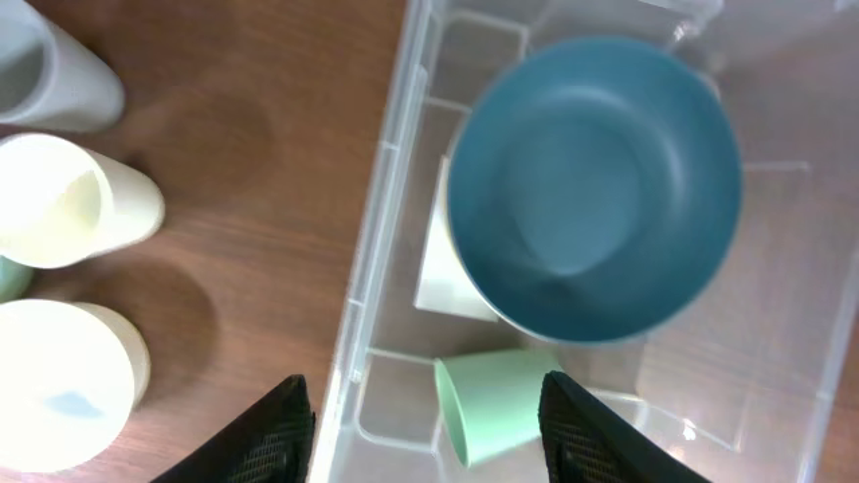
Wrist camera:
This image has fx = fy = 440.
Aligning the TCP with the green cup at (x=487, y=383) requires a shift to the right.
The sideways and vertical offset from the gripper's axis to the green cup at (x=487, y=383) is 40 millimeters to the right and 150 millimeters down.
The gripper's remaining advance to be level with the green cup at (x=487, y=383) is 160 millimeters.
